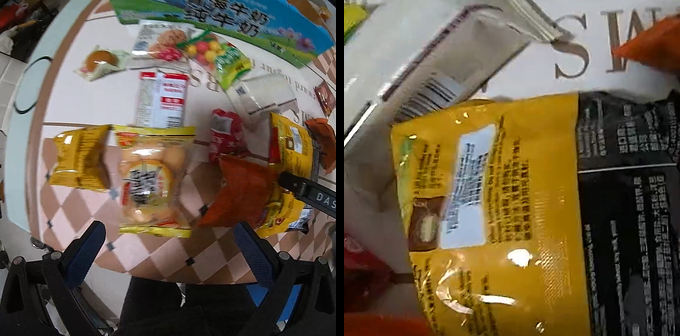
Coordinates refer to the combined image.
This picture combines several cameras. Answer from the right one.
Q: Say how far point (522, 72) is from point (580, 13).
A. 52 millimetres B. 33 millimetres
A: A.
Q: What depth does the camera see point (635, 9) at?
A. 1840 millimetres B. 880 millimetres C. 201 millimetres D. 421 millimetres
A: C.
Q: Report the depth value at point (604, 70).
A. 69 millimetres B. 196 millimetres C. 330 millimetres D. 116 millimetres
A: B.
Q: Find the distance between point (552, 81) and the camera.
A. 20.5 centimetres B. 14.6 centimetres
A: A.
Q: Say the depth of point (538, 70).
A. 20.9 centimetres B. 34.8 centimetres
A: A.
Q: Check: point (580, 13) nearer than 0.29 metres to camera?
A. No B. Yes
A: B.
